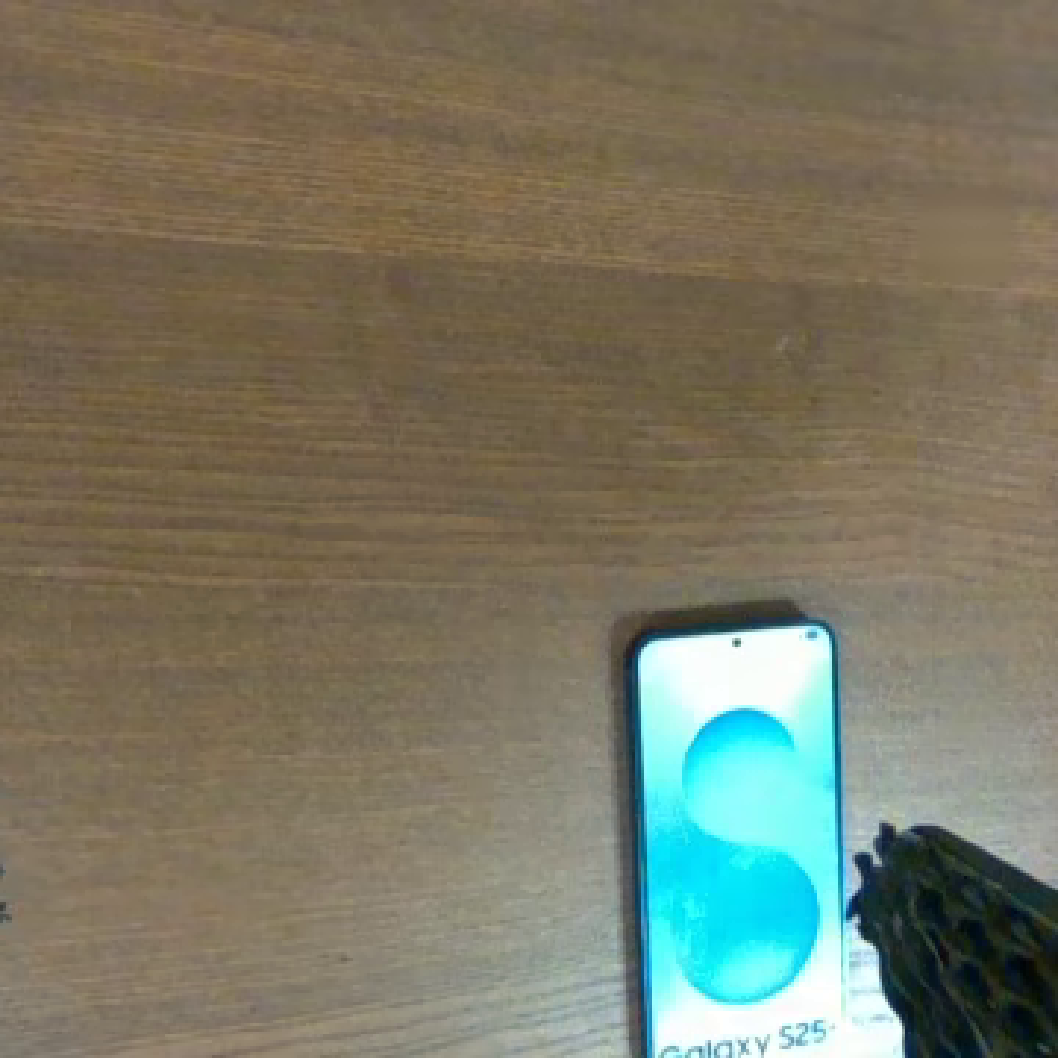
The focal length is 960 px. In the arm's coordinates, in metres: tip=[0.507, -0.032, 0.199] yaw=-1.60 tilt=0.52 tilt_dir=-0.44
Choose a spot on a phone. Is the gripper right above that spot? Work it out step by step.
Phone: pixel (742, 847)
Spot straight below the gripper: (296, 649)
Offset right in the picture: about 0.151 m
Offset up in the picture: about -0.069 m
Picture right, in the arm's axes = (cos(yaw), sin(yaw)) = (cos(-1.60), sin(-1.60)) = (-0.029, -1.000)
Picture up, in the arm's axes = (-sin(yaw), cos(yaw)) = (1.000, -0.029)
Move = offset right * picture right + offset up * picture up = 0.151 * (-0.029, -1.000) + (-0.069) * (1.000, -0.029) = (-0.073, -0.149) m
Target = tip + move = (0.507, -0.032) + (-0.073, -0.149) = (0.434, -0.181) m
Length of the move = sqrt((-0.073)^2 + (-0.149)^2) = 0.166 m
Lined up (within 0.02 m)? 0.166 >= 0.02, so no
